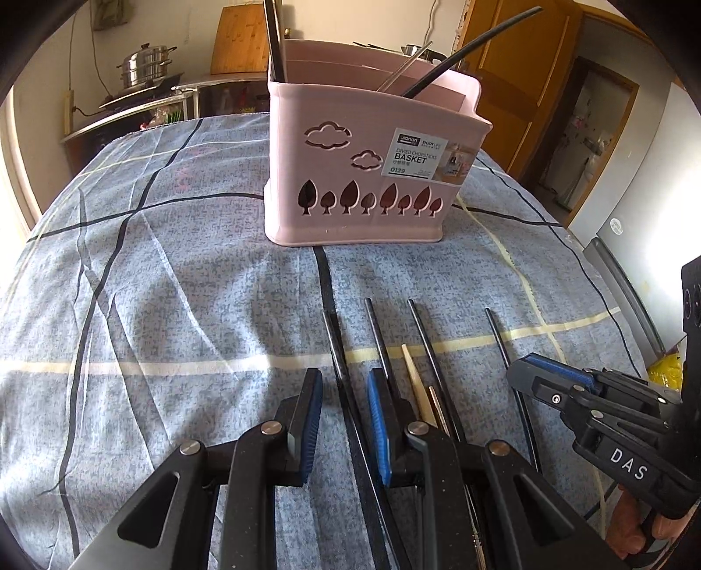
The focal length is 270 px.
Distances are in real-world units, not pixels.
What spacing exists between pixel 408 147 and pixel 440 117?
2.9cm

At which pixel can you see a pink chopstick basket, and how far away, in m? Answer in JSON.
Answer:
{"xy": [373, 184], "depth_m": 0.162}

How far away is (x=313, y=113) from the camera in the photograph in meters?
0.11

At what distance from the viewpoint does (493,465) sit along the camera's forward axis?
5.8 cm

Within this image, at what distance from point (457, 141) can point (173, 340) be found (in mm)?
208

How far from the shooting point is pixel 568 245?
10.88 inches

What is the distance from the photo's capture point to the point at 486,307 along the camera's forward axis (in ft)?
0.58

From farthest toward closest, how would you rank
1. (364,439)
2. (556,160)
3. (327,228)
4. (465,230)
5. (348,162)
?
(556,160)
(465,230)
(327,228)
(348,162)
(364,439)

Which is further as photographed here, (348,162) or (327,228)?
(327,228)

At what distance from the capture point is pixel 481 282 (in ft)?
0.63

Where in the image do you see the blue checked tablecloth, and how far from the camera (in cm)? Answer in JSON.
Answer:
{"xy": [175, 285], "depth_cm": 14.0}

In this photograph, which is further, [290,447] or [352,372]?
[352,372]

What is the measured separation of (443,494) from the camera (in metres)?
0.05

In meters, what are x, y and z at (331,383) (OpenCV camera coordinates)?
(-0.008, 0.037, 0.127)

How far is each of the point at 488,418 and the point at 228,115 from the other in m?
0.54

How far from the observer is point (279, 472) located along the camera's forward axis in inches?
2.59

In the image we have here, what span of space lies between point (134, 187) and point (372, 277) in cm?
26.7

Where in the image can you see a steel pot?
[146,65]

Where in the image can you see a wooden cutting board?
(241,39)

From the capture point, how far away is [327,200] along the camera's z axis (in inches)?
6.51

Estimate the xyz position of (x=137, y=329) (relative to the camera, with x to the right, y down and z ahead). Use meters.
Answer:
(-0.120, 0.013, 0.119)

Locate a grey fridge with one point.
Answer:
(648, 184)
